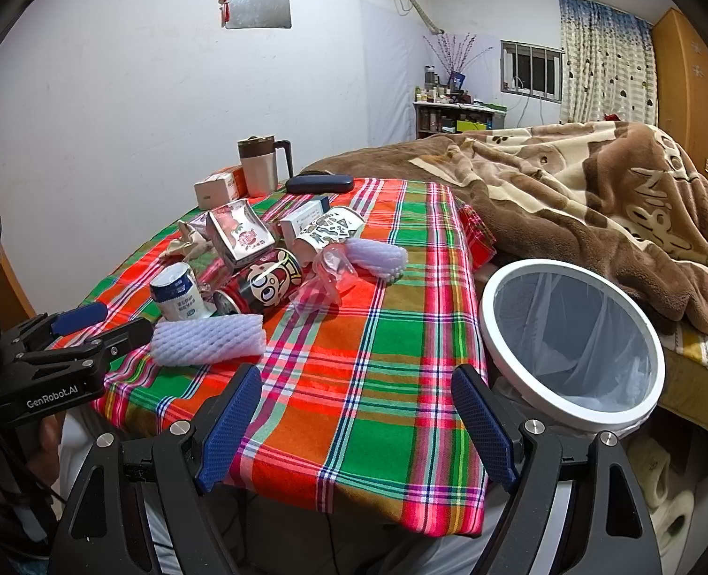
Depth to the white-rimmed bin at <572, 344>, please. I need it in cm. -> 33.0 cm.
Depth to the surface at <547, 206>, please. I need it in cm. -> 65.0 cm.
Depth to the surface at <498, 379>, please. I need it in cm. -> 21.6 cm.
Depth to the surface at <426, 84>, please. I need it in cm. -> 208.5 cm.
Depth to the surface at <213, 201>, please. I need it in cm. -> 57.0 cm.
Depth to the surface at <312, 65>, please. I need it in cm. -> 123.7 cm.
